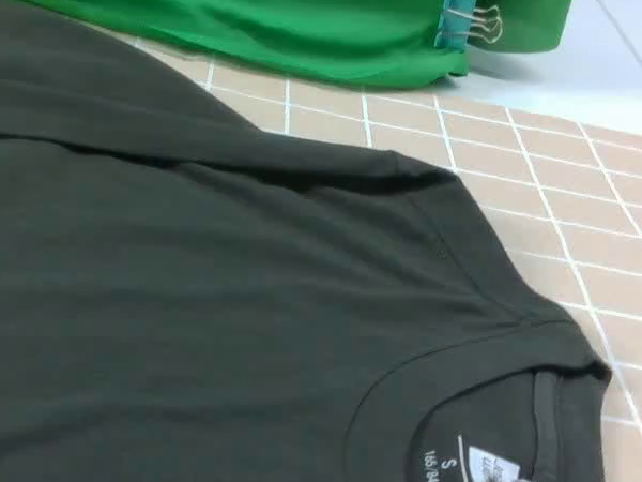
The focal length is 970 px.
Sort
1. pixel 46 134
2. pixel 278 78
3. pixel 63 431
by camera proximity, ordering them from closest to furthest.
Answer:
1. pixel 63 431
2. pixel 46 134
3. pixel 278 78

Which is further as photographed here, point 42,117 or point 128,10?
point 128,10

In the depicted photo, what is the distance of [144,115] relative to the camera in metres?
0.53

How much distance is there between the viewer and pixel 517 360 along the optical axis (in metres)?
0.42

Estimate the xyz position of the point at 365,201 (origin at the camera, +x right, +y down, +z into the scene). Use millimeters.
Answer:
(22, -20, 502)

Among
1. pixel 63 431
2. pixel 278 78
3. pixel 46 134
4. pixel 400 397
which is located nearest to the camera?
pixel 63 431

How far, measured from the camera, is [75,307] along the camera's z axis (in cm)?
37.4

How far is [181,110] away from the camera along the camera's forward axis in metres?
0.54

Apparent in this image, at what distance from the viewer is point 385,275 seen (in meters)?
0.46

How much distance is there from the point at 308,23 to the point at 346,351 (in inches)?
12.83

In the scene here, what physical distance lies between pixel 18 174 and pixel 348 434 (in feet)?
0.68

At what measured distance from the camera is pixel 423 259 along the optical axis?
473 mm

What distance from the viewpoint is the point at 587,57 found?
0.81 m

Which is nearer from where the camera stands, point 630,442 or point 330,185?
point 630,442

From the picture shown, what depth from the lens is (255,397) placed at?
1.167 feet

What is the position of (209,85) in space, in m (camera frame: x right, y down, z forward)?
(-0.068, -0.094, 0.592)

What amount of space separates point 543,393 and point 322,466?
11.3cm

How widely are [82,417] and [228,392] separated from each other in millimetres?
57

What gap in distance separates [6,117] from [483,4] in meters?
0.37

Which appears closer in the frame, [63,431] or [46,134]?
[63,431]

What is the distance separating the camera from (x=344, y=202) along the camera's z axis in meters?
0.50

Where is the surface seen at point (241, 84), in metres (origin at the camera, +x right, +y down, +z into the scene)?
(-0.050, -0.097, 0.606)

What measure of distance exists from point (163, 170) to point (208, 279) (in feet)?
0.31
